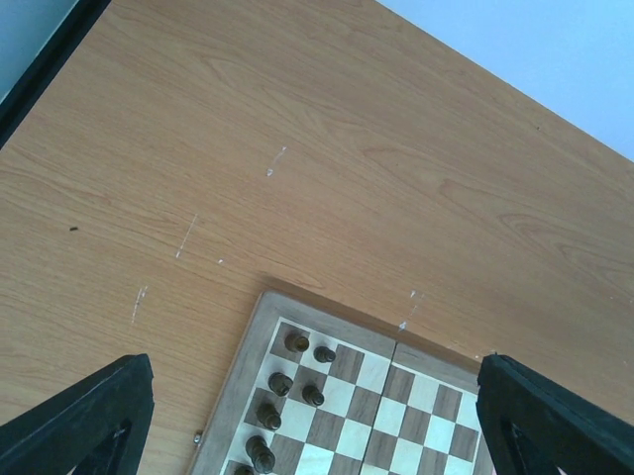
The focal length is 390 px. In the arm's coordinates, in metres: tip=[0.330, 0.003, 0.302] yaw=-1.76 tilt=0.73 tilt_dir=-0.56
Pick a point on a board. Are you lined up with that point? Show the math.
Board: pixel (390, 418)
Where the gripper would land if lowered vertically: (222, 344)
Offset right in the image ≈ 0.160 m
Offset up in the image ≈ -0.070 m
Image right, in the arm's axes = (cos(yaw), sin(yaw)) = (cos(-1.76), sin(-1.76)) = (-0.188, -0.982)
Image up, in the arm's axes = (-sin(yaw), cos(yaw)) = (0.982, -0.188)
Move = offset right × image right + offset up × image up = 0.160 × (-0.188, -0.982) + (-0.070) × (0.982, -0.188) = (-0.099, -0.144) m
Goal = tip + move = (0.330, 0.003) + (-0.099, -0.144) = (0.231, -0.141) m
Length of the move = √((-0.099)² + (-0.144)²) = 0.175 m
Lined up (within 0.02 m)? 0.175 ≥ 0.02, so no
